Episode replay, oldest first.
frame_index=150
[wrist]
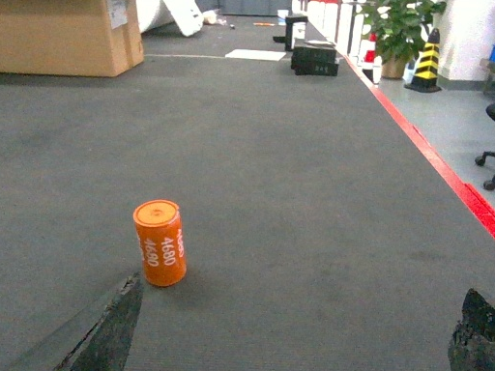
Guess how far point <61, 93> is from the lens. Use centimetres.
105.6 centimeters
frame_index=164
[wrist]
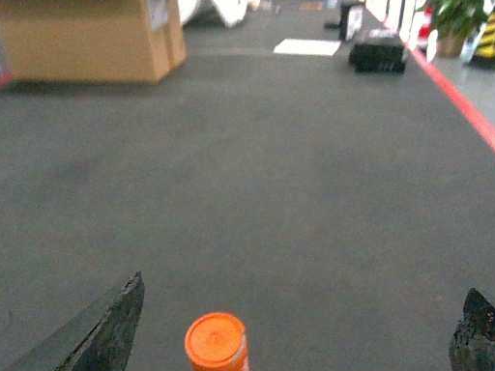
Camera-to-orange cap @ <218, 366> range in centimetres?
27.1 centimeters
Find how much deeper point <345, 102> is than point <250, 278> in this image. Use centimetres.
49.2 centimeters
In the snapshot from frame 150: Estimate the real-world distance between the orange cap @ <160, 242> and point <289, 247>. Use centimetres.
16.7 centimeters
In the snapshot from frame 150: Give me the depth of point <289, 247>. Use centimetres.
47.1 centimeters
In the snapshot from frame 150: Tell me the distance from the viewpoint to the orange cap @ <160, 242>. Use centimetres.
37.7 centimeters
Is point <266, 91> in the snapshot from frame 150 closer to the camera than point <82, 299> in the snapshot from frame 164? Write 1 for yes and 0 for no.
0
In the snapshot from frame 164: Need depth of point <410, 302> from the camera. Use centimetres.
41.2 centimeters
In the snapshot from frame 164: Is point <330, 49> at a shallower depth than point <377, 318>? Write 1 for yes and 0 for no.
0
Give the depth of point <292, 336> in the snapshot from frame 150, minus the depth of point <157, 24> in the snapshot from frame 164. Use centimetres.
-73.2 centimeters
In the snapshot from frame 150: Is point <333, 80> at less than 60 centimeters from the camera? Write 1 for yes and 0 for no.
0
